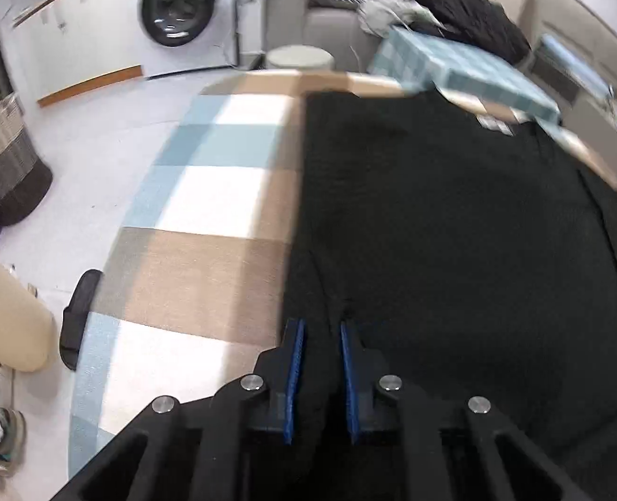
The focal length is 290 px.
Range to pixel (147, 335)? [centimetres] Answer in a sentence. The depth is 14.3 cm.
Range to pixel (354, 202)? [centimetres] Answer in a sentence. The depth is 19.9 cm.
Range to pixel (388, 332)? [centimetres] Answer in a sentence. The depth is 14.9 cm.
